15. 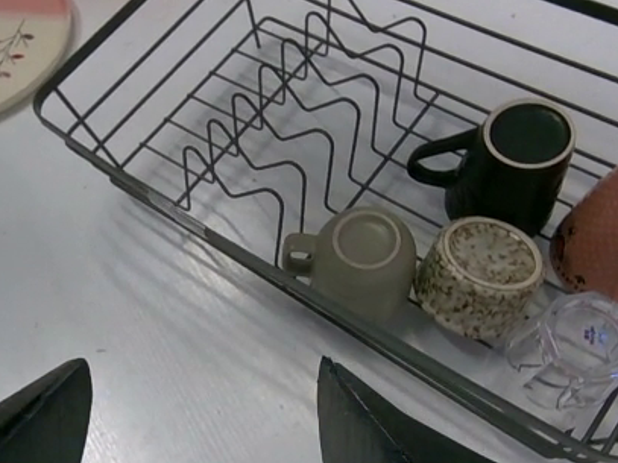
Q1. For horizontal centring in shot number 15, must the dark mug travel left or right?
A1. Left.

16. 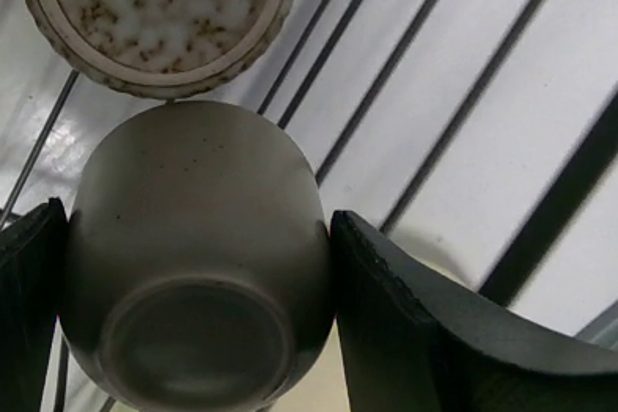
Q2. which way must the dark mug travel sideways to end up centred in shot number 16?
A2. Right.

